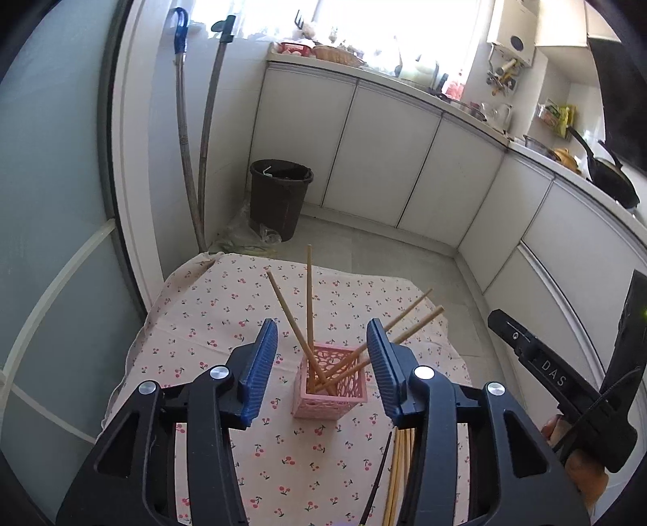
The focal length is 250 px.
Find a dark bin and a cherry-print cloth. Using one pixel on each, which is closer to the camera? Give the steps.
Dark bin: at (279, 198), depth ≈ 90.7 cm
Cherry-print cloth: at (227, 312), depth ≈ 41.6 cm
Depths: 41.6 < 90.7
Closer: cherry-print cloth
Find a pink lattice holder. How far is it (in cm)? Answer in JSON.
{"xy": [330, 387], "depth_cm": 29.1}
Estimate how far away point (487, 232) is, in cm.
104.1
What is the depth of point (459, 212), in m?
1.16
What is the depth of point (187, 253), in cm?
72.7
